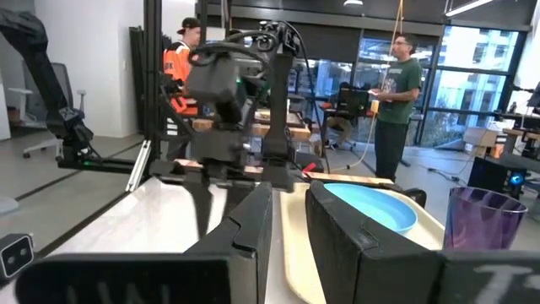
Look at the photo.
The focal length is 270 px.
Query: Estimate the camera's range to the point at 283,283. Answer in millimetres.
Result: around 426 millimetres
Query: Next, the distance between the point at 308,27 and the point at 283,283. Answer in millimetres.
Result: around 4638 millimetres
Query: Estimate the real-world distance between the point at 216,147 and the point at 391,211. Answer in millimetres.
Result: around 516 millimetres
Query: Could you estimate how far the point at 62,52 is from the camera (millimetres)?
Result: around 3746 millimetres
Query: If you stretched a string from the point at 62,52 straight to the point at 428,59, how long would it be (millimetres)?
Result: around 5565 millimetres
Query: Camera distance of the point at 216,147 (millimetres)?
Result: around 365 millimetres
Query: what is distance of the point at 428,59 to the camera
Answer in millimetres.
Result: around 4551 millimetres
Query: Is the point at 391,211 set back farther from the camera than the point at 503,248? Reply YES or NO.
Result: YES
